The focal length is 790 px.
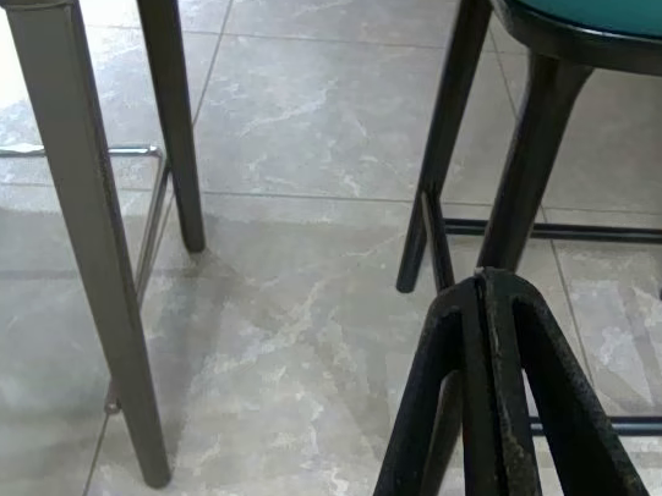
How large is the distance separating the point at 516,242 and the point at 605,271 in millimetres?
593

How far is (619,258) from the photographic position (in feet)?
4.01

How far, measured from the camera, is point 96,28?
5.842 ft

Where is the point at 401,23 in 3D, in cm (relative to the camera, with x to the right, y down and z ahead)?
(17.0, -51.6, 188.1)

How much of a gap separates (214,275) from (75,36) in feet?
2.02

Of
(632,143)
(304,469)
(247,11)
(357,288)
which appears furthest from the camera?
(247,11)

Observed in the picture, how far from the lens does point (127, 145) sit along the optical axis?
4.663 ft

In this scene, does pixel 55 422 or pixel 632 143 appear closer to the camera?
pixel 55 422

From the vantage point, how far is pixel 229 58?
1.71 metres

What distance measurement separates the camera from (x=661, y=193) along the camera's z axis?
137.5 cm

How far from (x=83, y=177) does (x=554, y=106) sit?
36.5 cm

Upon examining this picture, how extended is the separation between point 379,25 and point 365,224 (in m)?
0.76

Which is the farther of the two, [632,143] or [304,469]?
[632,143]

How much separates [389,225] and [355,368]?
0.32 m

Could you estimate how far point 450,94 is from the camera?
912 mm

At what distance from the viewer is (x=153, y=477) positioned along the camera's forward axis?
0.86 metres

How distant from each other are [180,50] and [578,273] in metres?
0.65

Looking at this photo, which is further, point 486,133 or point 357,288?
point 486,133

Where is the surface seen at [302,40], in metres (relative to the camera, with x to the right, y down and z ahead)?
(-0.054, -0.447, 1.789)

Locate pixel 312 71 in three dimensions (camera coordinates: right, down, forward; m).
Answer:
(-0.031, -0.358, 1.677)

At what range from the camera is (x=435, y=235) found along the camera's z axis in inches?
37.23

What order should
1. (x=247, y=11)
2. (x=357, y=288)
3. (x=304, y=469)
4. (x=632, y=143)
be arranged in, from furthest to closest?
(x=247, y=11) → (x=632, y=143) → (x=357, y=288) → (x=304, y=469)

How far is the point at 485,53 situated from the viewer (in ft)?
5.85
